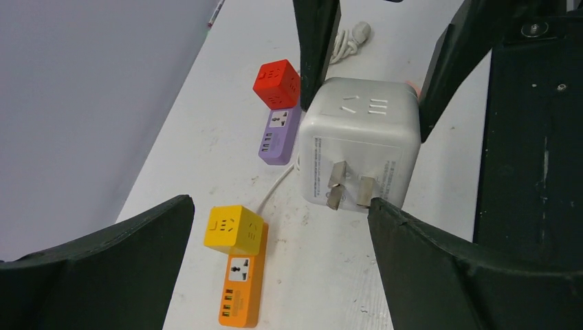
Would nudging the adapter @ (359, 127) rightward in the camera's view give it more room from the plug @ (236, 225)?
yes

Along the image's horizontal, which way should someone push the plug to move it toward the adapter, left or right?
right

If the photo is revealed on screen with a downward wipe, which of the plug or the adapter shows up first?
the adapter

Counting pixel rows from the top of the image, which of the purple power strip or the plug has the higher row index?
the plug

